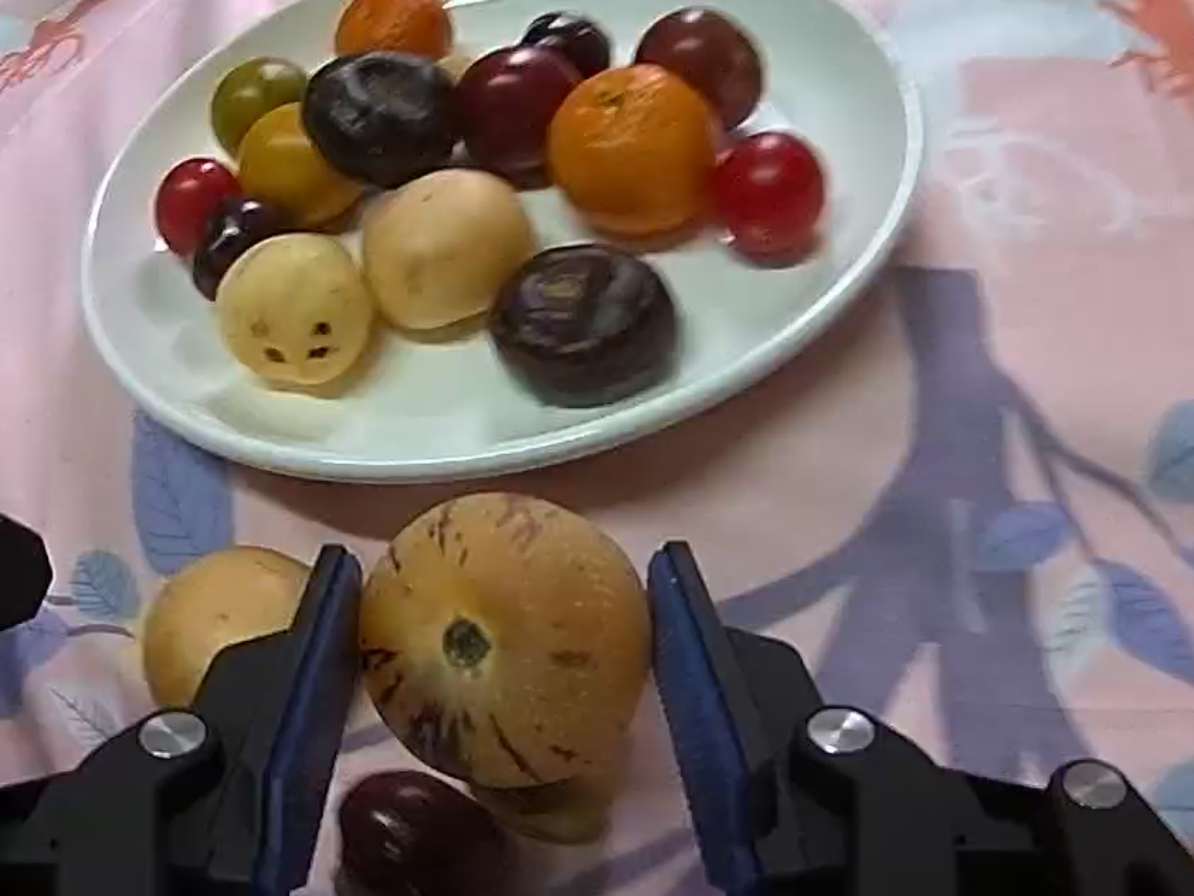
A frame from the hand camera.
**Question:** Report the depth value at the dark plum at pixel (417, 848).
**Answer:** about 130 millimeters

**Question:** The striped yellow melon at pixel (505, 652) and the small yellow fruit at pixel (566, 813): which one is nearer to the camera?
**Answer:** the striped yellow melon

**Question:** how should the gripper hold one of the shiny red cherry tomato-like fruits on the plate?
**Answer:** Close slowly with light force so the thin skin doesn't split.

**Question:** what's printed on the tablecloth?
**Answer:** It has a blue-purple tree and leaf print on a pink background.

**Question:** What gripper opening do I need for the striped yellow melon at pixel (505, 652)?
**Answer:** about 42 millimeters

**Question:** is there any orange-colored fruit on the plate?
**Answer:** Yes, there are orange citrus-like fruits on it.

